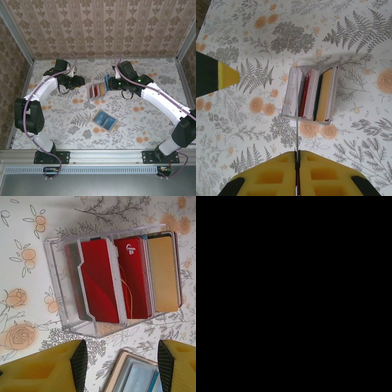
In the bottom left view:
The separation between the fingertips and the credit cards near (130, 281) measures 11.2 cm.
